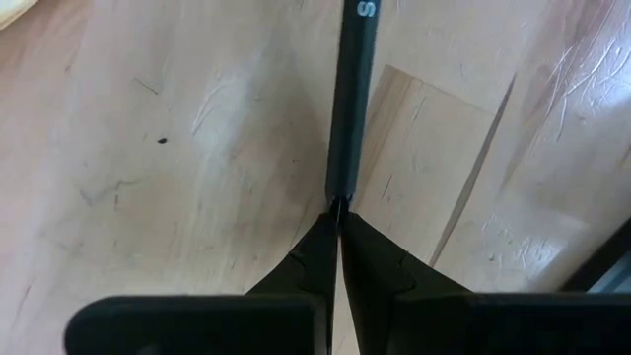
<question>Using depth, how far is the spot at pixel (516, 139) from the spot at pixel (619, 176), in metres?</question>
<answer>0.047 m</answer>
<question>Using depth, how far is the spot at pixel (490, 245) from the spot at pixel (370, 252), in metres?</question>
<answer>0.068 m</answer>
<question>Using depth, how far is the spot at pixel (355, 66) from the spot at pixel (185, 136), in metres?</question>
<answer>0.055 m</answer>
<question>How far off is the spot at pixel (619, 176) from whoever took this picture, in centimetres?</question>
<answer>12.1 cm</answer>
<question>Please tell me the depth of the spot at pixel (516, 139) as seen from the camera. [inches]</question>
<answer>4.5 in</answer>
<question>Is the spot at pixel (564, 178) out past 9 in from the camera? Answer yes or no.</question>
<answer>no</answer>
